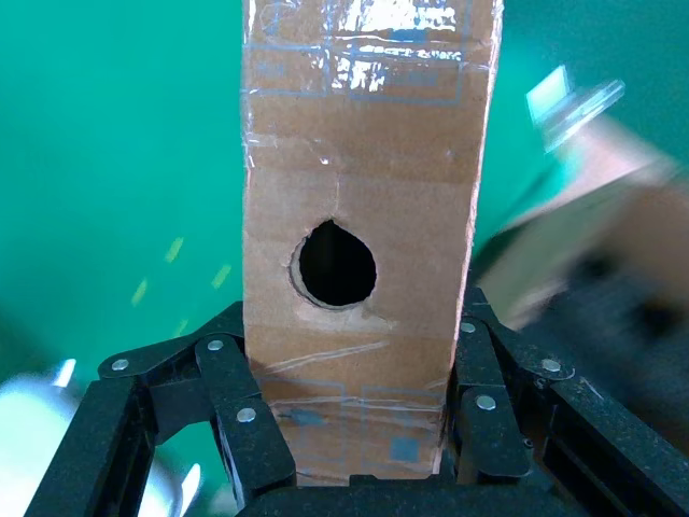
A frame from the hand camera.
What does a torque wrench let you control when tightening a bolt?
It lets you control how much twisting force is applied to the bolt.

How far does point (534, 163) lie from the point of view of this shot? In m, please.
approximately 0.467 m

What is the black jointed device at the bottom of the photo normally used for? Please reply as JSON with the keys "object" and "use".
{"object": "robot gripper", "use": "grasping and holding objects"}

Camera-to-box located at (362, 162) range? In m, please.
approximately 0.094 m

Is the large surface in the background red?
No, the background surface is green.

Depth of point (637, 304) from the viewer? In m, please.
approximately 0.453 m

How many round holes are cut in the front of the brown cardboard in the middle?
There is one round hole in it.

